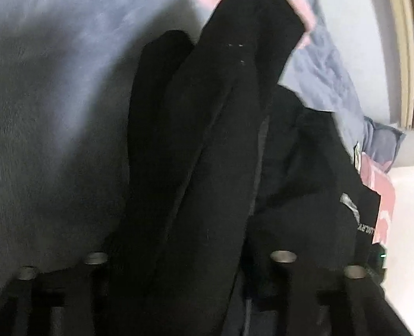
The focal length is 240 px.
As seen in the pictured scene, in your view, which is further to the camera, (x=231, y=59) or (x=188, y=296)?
(x=231, y=59)

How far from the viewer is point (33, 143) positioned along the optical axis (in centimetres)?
8.1

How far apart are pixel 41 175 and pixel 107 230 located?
4.2cm

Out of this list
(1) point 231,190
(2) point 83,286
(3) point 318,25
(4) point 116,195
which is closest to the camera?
(2) point 83,286

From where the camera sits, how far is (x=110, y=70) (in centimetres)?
10.9

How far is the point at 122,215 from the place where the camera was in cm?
11.6

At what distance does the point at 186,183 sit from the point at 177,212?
0.036 feet

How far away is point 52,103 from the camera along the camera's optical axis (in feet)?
0.286

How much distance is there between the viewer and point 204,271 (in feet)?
0.274

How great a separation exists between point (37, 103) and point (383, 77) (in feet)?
2.962

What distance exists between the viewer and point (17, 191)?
7.6cm

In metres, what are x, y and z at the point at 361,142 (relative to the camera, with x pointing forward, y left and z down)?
(0.782, -0.587, -0.083)

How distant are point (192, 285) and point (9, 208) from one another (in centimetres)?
7.9

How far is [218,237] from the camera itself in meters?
0.089

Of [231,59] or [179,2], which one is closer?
[231,59]

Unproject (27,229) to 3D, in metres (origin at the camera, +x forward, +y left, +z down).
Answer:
(0.079, 0.074, 0.028)

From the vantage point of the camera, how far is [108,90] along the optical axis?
4.29 inches
